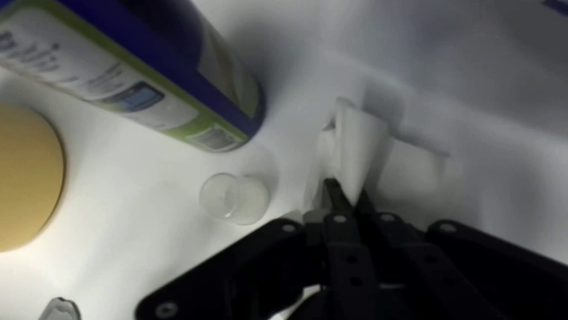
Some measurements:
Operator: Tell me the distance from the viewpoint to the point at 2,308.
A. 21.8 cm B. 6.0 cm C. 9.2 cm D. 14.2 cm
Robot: A
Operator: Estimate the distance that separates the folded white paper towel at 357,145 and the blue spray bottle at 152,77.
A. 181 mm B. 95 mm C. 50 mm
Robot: B
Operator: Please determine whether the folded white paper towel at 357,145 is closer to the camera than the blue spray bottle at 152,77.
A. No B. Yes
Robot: A
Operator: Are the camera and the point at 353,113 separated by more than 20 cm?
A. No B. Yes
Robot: A
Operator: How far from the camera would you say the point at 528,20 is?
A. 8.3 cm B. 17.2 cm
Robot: B
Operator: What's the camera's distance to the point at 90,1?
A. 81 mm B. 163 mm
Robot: A
